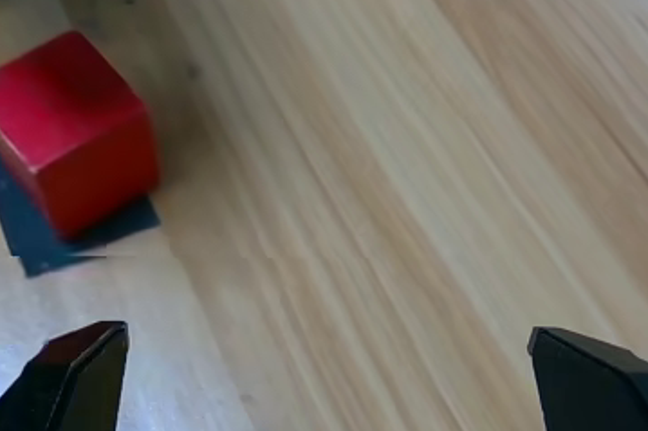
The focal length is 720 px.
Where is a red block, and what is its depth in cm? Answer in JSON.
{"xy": [69, 127], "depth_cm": 20.7}
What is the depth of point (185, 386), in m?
0.214
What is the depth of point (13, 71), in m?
0.215
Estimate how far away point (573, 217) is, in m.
0.246
